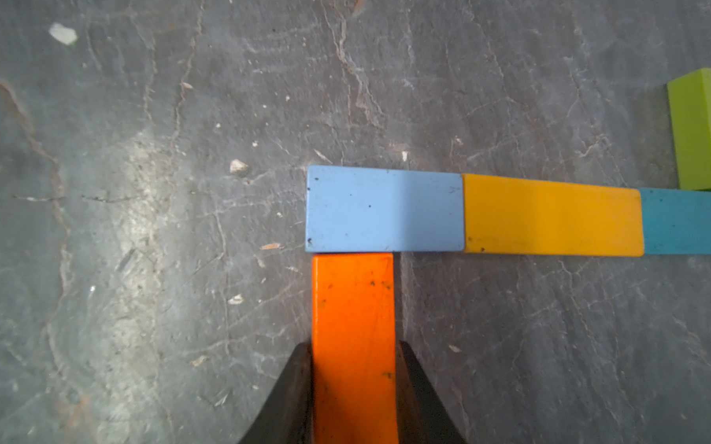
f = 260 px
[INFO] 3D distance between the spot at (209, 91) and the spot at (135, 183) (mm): 41
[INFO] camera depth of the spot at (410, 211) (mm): 98
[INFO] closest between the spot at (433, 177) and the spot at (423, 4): spot at (433, 177)
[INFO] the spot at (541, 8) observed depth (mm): 137
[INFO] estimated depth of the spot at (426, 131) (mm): 118
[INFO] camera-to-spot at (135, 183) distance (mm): 93
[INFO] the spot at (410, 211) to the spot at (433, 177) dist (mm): 16
